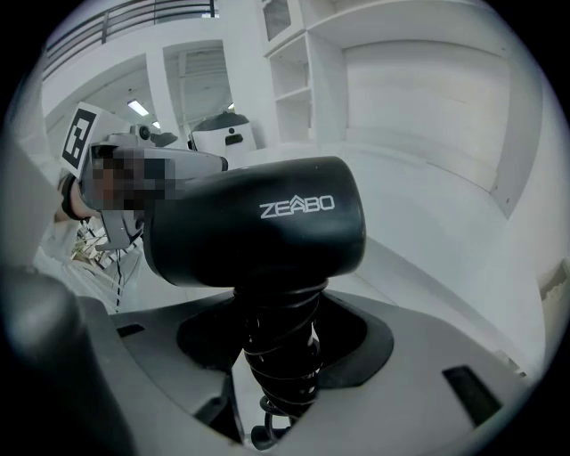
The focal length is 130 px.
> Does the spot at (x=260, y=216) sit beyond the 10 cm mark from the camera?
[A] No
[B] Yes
[A]
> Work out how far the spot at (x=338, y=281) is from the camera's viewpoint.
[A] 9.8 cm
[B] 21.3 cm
[B]
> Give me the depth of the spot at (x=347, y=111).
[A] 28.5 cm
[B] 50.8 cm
[B]
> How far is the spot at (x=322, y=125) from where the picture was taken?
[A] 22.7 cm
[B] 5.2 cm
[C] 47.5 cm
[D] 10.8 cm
[C]
